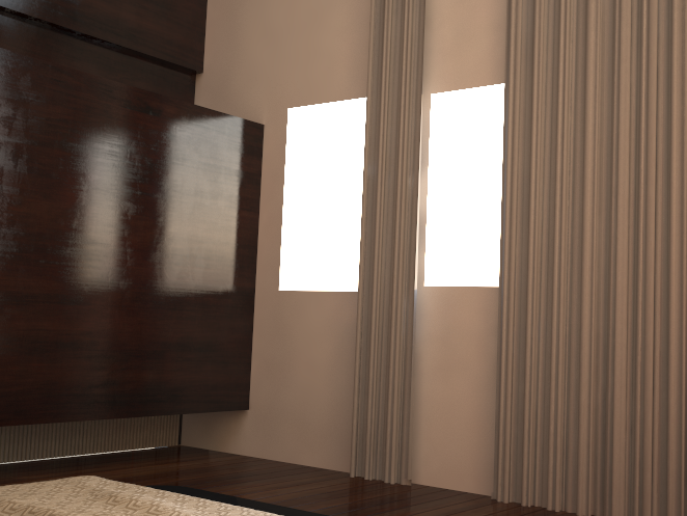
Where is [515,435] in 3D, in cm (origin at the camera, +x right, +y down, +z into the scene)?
(84, 87, 452)

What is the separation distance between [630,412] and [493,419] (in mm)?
734

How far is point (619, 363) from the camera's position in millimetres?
4165

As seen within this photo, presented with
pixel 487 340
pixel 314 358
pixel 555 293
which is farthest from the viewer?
pixel 314 358

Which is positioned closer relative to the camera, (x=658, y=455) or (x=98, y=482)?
(x=98, y=482)

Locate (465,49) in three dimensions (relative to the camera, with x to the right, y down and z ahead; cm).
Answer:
(66, -113, 494)

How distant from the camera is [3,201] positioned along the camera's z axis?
4.39 meters

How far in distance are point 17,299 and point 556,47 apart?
2908mm

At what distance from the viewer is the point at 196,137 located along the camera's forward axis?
537cm

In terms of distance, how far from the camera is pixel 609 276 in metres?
4.25

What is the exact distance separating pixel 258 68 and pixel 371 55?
3.24 ft

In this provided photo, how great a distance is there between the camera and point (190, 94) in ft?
20.4

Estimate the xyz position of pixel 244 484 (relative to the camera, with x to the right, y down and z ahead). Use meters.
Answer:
(-0.50, 1.14, 4.69)

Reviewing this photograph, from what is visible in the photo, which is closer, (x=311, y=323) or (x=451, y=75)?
(x=451, y=75)

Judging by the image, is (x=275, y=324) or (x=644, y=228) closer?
(x=644, y=228)

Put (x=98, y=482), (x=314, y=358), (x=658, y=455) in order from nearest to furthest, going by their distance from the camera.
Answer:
(x=98, y=482) → (x=658, y=455) → (x=314, y=358)

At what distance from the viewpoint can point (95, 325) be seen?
4.80 m

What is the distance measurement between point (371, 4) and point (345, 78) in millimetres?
462

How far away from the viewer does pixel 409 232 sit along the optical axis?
5.01 meters

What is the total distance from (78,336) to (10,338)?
381mm

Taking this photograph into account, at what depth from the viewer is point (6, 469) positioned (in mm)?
4836

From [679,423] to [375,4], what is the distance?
2.83 m

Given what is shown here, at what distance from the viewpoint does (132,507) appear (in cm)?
214
